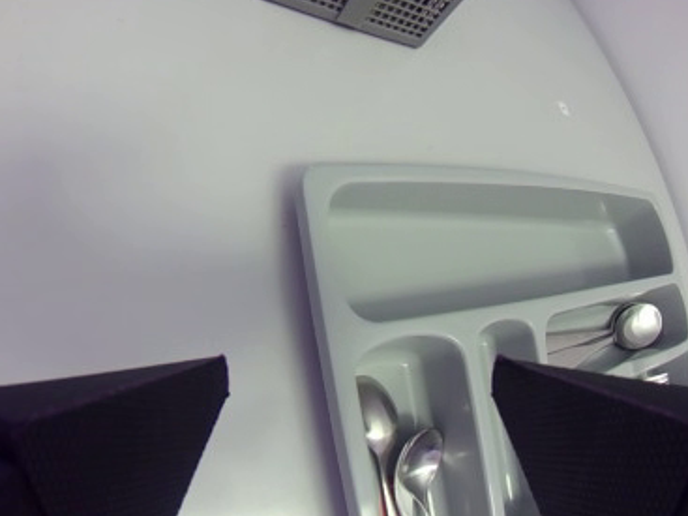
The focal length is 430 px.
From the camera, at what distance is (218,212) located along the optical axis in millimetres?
216

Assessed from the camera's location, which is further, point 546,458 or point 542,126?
point 542,126

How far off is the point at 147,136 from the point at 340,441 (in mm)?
185

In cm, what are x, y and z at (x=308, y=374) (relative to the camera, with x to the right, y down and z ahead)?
(-1.8, 5.8, 20.8)

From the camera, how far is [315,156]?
253 mm

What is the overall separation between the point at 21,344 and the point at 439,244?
0.245m

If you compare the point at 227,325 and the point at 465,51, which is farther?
the point at 465,51

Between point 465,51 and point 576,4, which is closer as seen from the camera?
point 465,51

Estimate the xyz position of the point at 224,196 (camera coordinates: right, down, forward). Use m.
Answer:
(-0.064, -0.033, 0.220)

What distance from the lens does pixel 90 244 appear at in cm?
18.2

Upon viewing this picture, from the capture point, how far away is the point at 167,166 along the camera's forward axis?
21.1 centimetres

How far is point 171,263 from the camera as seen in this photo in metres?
0.197

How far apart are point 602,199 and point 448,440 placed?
238mm

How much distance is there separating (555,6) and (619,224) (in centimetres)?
44.2

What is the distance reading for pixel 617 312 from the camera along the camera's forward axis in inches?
12.80

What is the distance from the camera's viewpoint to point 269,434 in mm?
190

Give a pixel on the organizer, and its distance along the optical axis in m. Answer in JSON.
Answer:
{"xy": [477, 241], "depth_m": 0.284}

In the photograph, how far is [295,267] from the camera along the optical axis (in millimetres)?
224
